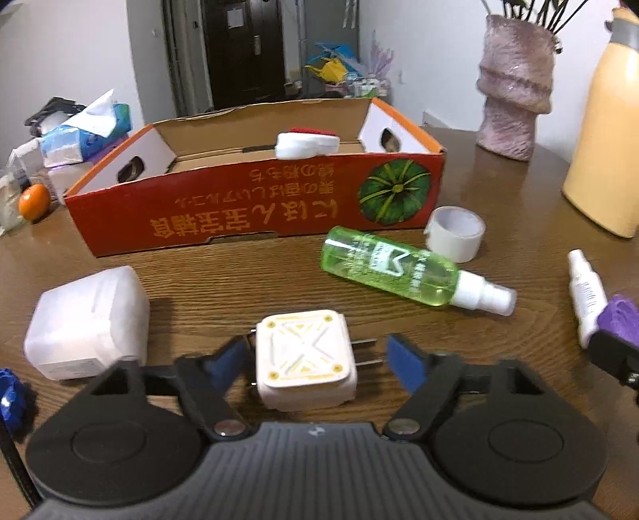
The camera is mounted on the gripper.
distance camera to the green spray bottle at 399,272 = 17.1 cm
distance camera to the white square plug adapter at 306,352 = 12.6 cm
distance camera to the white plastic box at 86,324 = 12.6 cm
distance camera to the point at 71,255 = 24.1 cm
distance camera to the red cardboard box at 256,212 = 21.9 cm
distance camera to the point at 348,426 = 6.0 cm
